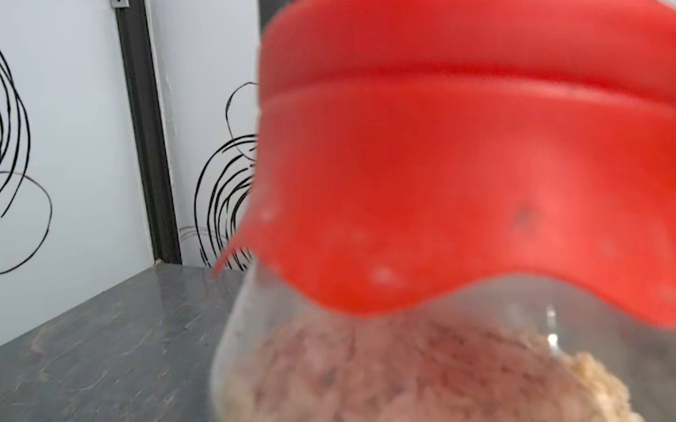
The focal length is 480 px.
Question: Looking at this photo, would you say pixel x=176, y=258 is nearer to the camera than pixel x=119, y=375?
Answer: No

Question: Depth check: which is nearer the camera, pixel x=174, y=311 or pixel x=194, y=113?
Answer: Pixel x=174, y=311

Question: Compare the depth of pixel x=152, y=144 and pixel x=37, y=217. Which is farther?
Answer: Pixel x=152, y=144

